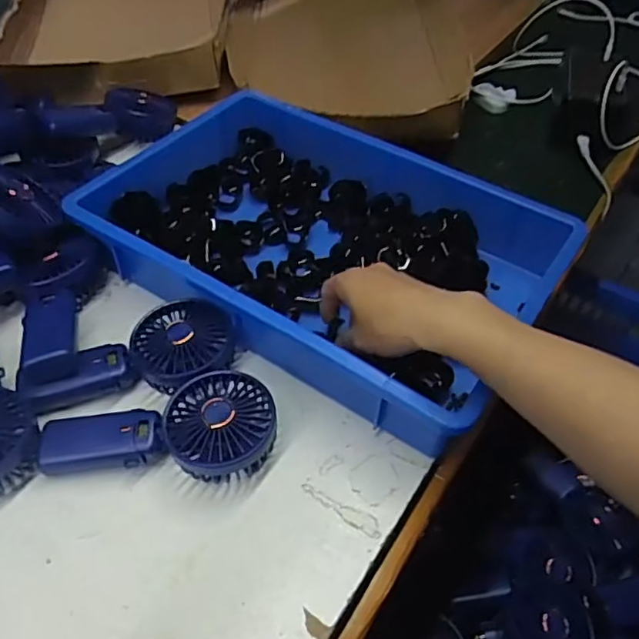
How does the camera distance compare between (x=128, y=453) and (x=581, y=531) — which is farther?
(x=581, y=531)

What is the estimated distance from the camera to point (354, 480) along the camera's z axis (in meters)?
0.488

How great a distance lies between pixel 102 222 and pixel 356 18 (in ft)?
2.439

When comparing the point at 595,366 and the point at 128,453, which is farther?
the point at 128,453

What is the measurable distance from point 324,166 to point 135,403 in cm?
36.8

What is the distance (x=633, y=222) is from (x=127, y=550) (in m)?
1.105

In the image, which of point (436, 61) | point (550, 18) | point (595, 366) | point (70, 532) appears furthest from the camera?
point (550, 18)

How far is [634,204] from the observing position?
3.820 feet

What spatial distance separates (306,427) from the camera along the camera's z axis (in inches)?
20.39

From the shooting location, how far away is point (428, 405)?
44.4 centimetres

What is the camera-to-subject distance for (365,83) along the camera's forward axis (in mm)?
896

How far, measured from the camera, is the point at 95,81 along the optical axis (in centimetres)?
81.1

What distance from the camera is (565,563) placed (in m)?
0.688

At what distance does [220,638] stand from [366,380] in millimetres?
204

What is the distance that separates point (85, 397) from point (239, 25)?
755 mm

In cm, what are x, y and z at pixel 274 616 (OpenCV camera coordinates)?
(-3.1, 20.5, 41.8)

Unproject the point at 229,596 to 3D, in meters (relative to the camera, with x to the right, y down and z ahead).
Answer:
(-0.064, 0.195, 0.426)

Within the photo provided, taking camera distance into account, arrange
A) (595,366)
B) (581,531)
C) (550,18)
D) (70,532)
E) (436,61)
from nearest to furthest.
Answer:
(595,366) < (70,532) < (581,531) < (436,61) < (550,18)

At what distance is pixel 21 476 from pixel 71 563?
8.3 cm

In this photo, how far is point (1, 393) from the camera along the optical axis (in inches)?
19.76

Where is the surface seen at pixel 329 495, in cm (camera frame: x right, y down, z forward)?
(0.8, 13.9, 47.8)

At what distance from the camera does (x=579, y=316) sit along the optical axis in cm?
102.1

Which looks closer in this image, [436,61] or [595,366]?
[595,366]
